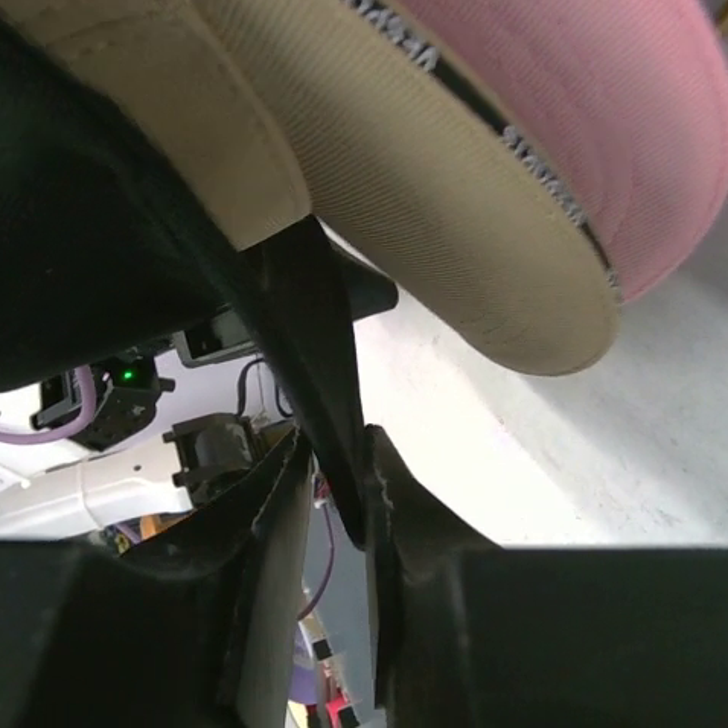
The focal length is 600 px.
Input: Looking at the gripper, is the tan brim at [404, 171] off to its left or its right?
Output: Relative to my fingers, the tan brim at [404, 171] is on my right.
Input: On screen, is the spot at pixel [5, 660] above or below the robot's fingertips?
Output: The spot at pixel [5, 660] appears below the robot's fingertips in the image.
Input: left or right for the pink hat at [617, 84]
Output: In this image, the pink hat at [617, 84] sits on the gripper's right.
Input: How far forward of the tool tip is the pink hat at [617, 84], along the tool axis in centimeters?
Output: Measured along the approach axis, the fingertips are short of the pink hat at [617, 84] by 1.2 cm.
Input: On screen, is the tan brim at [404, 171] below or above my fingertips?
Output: In the image, the tan brim at [404, 171] is above the fingertips.
